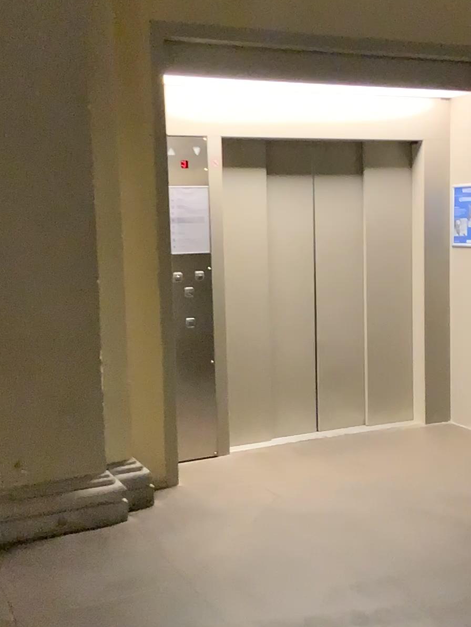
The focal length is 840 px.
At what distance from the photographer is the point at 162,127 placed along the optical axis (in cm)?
488

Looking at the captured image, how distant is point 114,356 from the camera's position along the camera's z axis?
4672mm

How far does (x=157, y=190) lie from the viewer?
4818 millimetres

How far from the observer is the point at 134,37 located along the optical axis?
477cm

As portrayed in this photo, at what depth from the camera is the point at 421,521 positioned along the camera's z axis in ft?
13.9

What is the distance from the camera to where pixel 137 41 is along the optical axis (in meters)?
4.78

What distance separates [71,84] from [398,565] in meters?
2.80

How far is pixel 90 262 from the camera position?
14.3 feet

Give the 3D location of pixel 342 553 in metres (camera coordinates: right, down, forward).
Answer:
(0.50, 1.11, 3.90)

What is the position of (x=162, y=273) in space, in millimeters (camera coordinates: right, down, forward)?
(-425, -231, 4879)

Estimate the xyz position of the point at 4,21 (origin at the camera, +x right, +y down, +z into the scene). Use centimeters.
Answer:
(-112, -141, 407)

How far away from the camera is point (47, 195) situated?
13.9ft

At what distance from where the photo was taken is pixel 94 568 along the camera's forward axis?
3.83 meters
